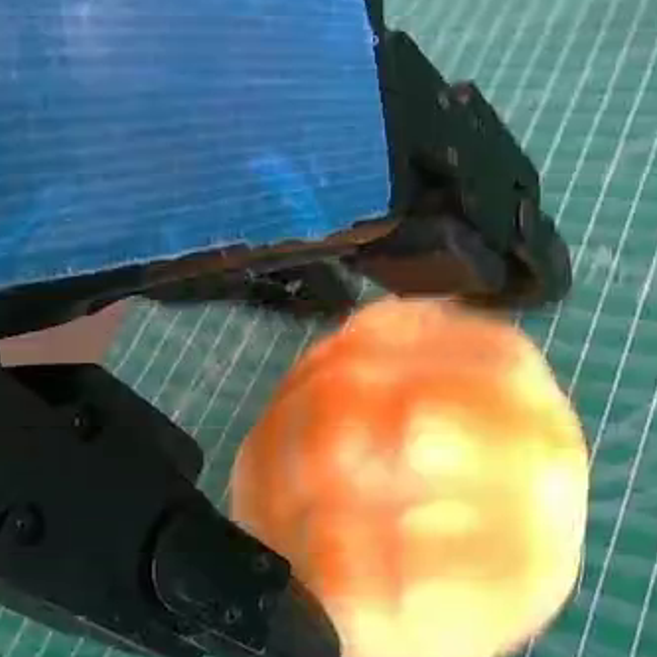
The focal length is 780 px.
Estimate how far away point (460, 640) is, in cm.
13.8
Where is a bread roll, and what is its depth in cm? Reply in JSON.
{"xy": [415, 484], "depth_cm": 13.8}
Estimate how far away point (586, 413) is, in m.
0.181
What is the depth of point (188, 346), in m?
0.235
